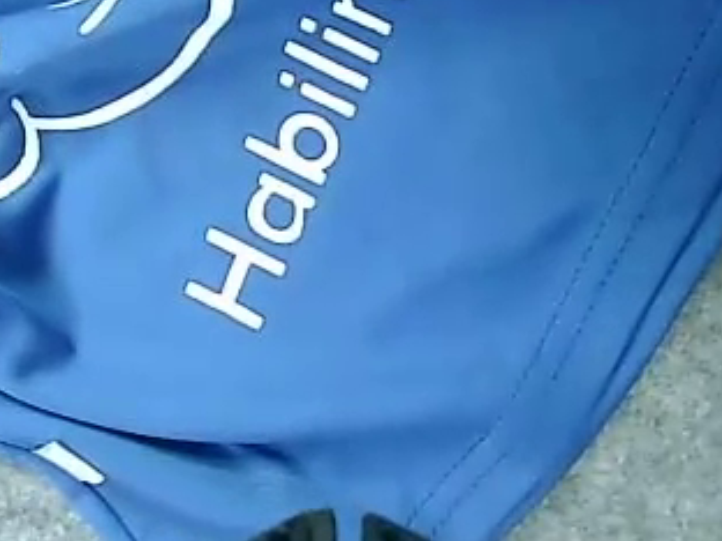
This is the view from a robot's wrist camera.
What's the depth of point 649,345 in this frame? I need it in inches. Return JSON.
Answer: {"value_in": 9}
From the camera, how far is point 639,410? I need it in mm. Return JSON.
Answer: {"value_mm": 223}
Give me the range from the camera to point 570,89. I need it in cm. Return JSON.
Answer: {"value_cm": 21}
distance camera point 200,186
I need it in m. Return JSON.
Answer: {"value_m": 0.23}
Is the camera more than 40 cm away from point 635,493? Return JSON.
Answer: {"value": false}
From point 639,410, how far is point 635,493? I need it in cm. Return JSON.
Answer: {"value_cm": 2}
